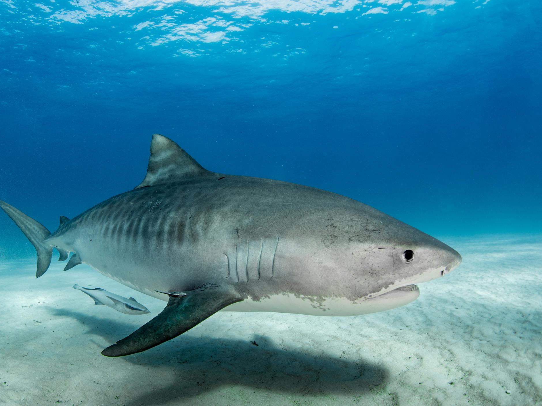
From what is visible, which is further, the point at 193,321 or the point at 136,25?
the point at 136,25

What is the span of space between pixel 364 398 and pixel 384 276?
1114mm

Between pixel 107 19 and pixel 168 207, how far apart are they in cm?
2362

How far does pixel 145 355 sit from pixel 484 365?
3.17 metres

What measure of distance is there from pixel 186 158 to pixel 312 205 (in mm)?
1703

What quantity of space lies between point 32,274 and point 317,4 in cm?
2234

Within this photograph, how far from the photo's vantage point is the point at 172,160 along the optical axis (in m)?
3.58

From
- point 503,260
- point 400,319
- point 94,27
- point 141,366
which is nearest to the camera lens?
point 141,366

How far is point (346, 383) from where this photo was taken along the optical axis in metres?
2.66

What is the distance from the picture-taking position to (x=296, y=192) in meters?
2.75

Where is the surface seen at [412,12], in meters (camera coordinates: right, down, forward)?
(10.03, -13.57, 23.24)

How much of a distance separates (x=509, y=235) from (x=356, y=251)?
25.0 metres

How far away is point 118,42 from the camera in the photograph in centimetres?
2345

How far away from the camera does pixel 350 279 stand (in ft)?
6.60

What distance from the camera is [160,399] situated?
7.60ft

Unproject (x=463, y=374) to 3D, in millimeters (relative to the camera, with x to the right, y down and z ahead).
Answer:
(1635, 1463, 2788)

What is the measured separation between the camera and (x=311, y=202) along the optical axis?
100 inches

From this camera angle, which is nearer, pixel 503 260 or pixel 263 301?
pixel 263 301

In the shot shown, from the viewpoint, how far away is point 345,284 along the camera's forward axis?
203cm

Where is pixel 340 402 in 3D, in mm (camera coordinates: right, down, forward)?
(506, 1462, 2371)

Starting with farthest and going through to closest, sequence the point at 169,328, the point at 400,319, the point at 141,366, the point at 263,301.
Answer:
1. the point at 400,319
2. the point at 141,366
3. the point at 263,301
4. the point at 169,328

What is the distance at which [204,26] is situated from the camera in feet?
74.6

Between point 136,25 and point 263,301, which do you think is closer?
point 263,301
